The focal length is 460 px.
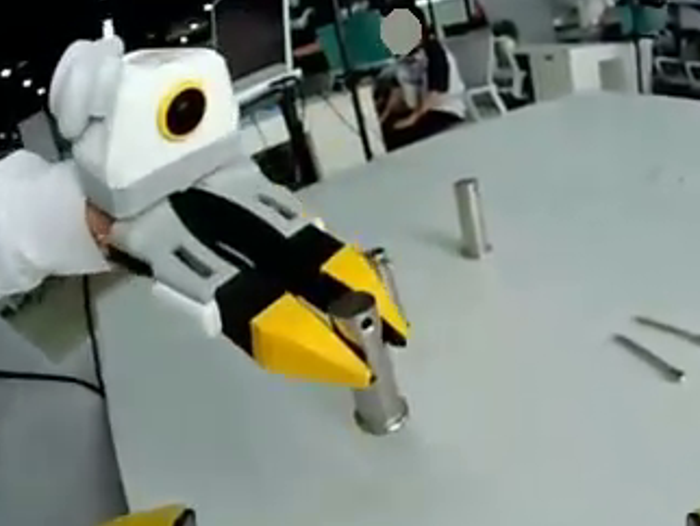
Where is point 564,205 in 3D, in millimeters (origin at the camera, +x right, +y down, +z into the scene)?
(212, -62, 424)

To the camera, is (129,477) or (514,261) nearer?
(129,477)

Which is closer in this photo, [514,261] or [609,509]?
[609,509]

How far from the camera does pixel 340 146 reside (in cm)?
230.7

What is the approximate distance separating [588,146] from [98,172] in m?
0.62

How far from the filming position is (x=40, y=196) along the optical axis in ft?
0.70

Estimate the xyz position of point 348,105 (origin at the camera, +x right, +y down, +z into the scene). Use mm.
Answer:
(-22, -798, 2238)

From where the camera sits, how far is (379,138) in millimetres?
2408

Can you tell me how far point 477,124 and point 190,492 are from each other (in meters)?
0.82

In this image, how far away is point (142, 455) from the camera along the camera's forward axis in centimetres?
26.4

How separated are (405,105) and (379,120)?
17.1 cm

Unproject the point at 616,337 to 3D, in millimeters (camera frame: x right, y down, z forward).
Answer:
(158, 42, 238)

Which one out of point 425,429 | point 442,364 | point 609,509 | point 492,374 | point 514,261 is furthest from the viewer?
point 514,261

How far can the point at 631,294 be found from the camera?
0.27 m

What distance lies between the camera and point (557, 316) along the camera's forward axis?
0.27 m

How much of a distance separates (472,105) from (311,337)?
103.33 inches

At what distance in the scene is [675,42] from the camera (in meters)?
3.65

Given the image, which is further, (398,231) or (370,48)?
(370,48)

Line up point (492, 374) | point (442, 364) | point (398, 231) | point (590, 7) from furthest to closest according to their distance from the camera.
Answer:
point (590, 7)
point (398, 231)
point (442, 364)
point (492, 374)

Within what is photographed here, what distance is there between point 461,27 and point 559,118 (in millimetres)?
5212

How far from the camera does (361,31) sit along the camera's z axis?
1.88 metres

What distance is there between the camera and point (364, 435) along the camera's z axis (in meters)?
0.23

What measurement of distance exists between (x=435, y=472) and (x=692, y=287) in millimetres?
223
